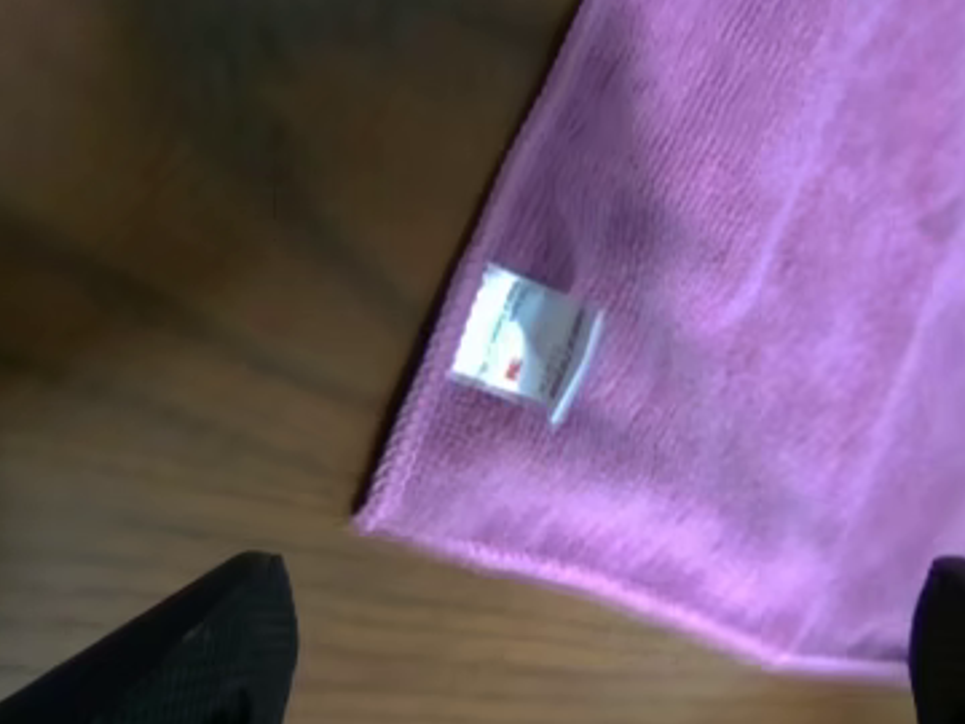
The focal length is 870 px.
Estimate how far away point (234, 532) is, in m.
0.14
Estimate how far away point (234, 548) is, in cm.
14.5
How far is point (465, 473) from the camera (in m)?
0.17
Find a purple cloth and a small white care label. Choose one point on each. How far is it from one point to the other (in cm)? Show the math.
Purple cloth: at (848, 170), depth ≈ 22.7 cm
Small white care label: at (532, 331), depth ≈ 17.3 cm
Offset across the image ≈ 8.8 cm
Depth offset = 22.7 - 17.3 = 5.4 cm
Distance = √(offset across the image² + depth offset²) = √(8.8² + 5.4²) = 10.3 cm
